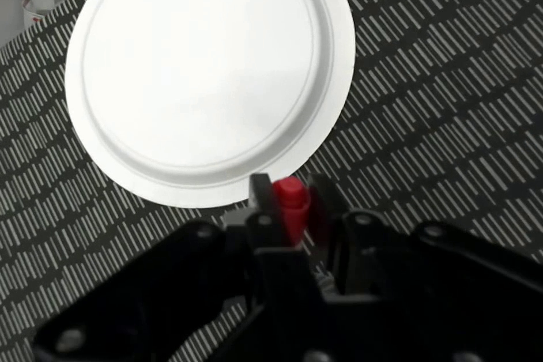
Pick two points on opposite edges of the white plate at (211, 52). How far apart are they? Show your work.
Actual size ≈ 25.4 cm
Edges: (66, 76), (351, 76)
Size in the image = 351 − 66 = 285 px
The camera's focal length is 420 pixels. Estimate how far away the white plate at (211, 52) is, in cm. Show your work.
Distance from the camera = focal length × actual size ÷ size in the image = 420 × 25.4 ÷ 285 = 37.4 cm
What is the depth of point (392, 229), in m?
0.129
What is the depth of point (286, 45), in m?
0.346
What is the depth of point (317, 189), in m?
0.151
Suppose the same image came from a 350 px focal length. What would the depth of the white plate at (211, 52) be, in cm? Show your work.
Distance from the camera = focal length × actual size ÷ size in the image = 350 × 25.4 ÷ 285 = 31.2 cm
